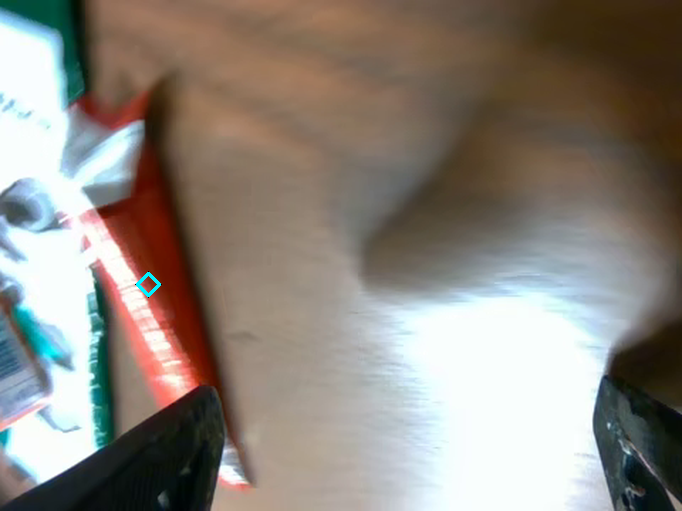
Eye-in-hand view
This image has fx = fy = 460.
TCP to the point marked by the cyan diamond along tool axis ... 1.8 in
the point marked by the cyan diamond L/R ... Left
